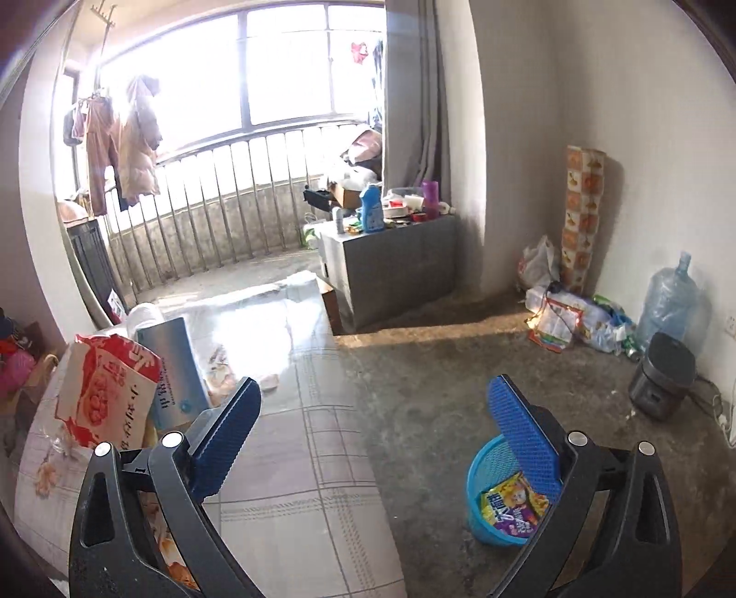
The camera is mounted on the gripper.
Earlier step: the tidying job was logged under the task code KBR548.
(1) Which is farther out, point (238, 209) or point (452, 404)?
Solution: point (238, 209)
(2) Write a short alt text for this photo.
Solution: A sunlit room with a cluttered table, a bare floor and laundry hanging by a railed window.
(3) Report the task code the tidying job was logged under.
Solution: The tidying job was logged under the task code KBR548.
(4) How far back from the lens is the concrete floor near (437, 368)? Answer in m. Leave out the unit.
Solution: 0.97
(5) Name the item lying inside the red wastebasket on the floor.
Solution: The basket is blue; it holds a colourful packet.
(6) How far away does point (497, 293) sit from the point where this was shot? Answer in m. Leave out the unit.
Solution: 1.39
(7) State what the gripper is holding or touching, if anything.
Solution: The gripper's jaws are open and it isn't holding anything.
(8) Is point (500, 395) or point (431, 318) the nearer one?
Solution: point (500, 395)
